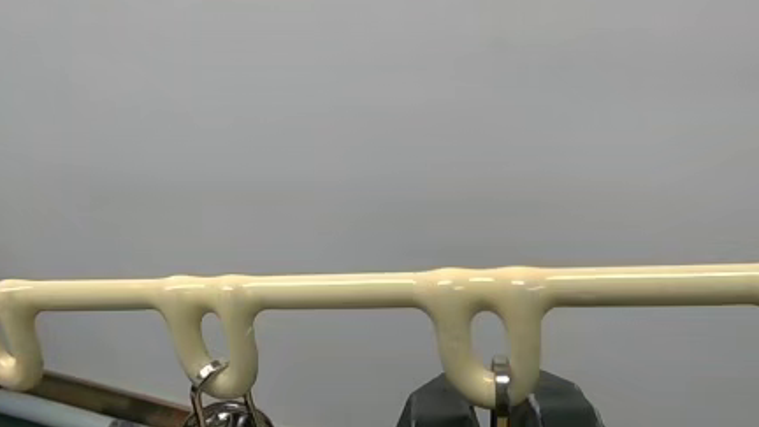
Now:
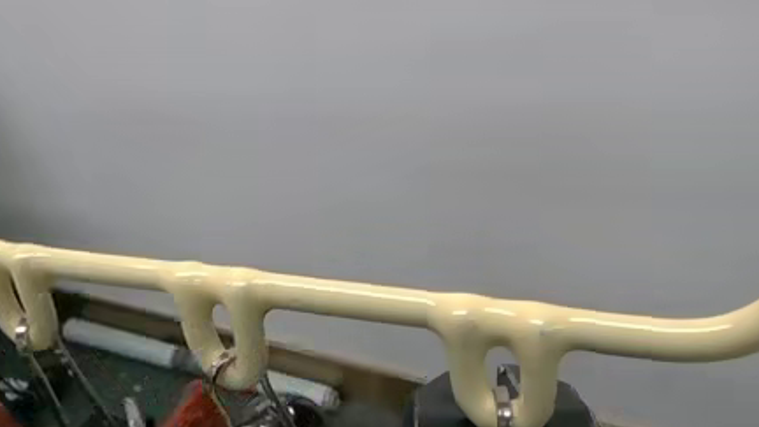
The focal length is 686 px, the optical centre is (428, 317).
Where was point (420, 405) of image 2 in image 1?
on the gripper
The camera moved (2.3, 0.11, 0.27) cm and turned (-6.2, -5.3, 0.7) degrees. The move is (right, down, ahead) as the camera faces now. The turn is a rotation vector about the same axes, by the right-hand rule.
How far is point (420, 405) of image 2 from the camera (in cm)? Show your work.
Same point in image 1: it moves with the camera, so can't triangulate
Depth by eye: about 8.3 cm
